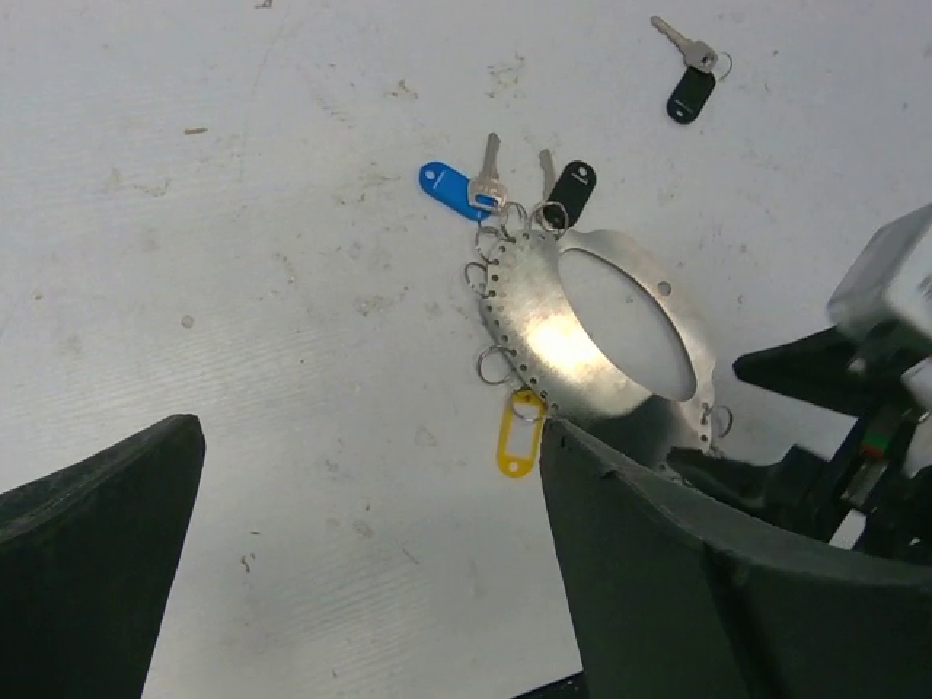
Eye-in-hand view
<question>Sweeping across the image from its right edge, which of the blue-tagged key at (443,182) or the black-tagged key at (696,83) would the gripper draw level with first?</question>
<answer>the black-tagged key</answer>
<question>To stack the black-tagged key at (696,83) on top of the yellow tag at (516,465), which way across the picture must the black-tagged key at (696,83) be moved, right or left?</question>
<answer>left</answer>
